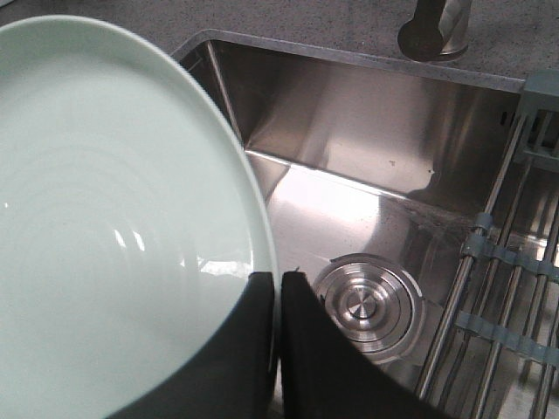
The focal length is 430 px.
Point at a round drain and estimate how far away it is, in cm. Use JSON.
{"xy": [367, 302], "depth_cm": 50.9}
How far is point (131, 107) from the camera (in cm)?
16.8
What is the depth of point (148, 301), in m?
0.15
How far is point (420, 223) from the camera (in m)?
0.56
